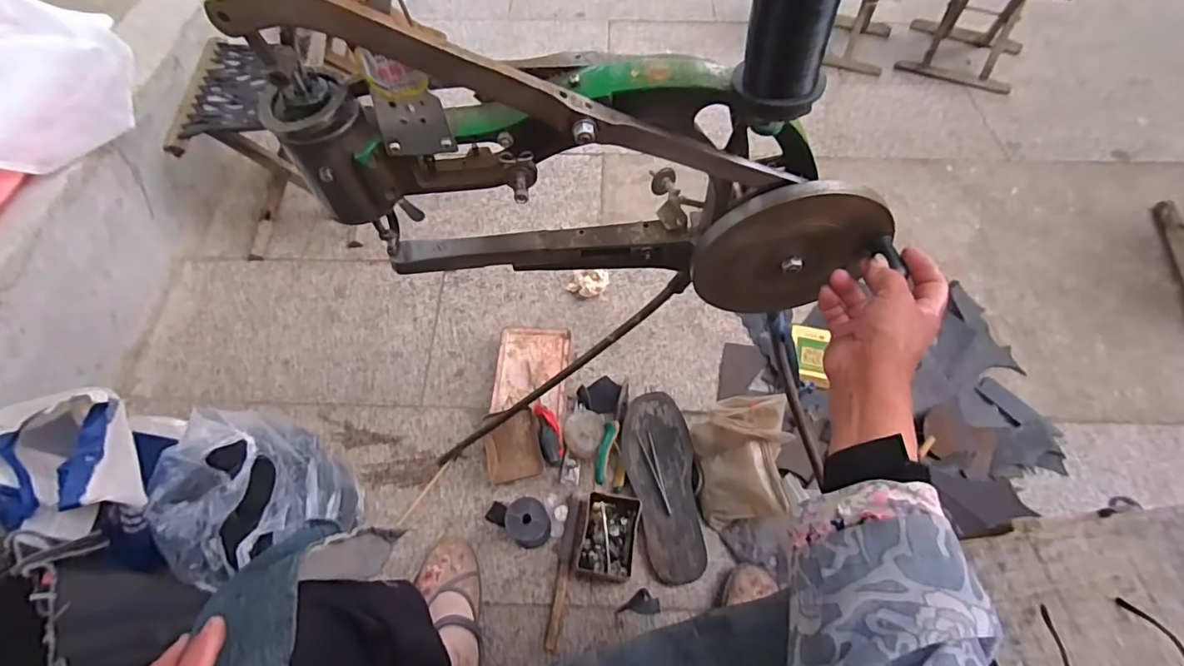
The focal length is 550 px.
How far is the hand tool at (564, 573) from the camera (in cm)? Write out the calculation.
Edges: (580, 497), (546, 652)
Real size across the view ≈ 23.8 cm
Apparent size = √((580 - 546)² + (652 - 497)²) = 159 px
Depth = focal length × real size / apparent size = 550 × 23.8 / 159 = 82.3 cm
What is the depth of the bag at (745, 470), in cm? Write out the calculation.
Edges: (734, 396), (754, 518)
Real size across the view ≈ 18.5 cm
Apparent size = √((754 - 734)² + (518 - 396)²) = 124 px
Depth = focal length × real size / apparent size = 550 × 18.5 / 124 = 82.1 cm
